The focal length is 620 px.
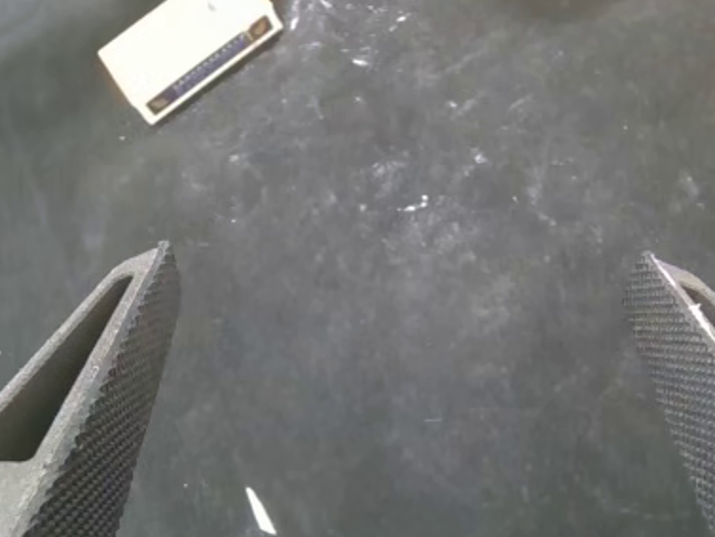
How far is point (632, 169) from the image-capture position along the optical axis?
270 millimetres

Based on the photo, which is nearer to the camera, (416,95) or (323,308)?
(323,308)

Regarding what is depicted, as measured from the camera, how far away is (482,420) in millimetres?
237

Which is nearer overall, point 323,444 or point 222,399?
point 323,444

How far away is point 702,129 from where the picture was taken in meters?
0.269

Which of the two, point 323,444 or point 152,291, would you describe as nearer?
point 152,291

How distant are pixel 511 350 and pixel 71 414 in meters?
0.188

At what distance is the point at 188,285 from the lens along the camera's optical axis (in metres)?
0.303

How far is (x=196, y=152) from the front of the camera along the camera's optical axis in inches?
13.52

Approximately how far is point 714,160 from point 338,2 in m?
0.224

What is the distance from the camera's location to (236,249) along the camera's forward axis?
0.306 metres

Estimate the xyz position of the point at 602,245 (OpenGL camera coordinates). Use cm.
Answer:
(10.2, 0.9, -25.7)

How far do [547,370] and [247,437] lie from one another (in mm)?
126

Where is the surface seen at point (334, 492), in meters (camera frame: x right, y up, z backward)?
(-0.009, -0.088, -0.238)

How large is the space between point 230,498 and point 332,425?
51 mm

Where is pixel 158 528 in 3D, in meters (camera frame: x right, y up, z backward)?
(-0.083, -0.108, -0.250)

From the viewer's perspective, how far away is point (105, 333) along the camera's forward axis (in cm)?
10.9

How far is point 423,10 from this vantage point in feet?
1.141

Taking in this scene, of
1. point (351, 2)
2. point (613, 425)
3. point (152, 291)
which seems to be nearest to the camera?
point (152, 291)

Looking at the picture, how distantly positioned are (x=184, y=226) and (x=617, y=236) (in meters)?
0.208

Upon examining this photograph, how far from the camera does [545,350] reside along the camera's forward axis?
24.3 centimetres

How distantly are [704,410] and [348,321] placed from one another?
0.606ft

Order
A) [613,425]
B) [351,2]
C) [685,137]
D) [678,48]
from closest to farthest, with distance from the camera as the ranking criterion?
[613,425] → [685,137] → [678,48] → [351,2]
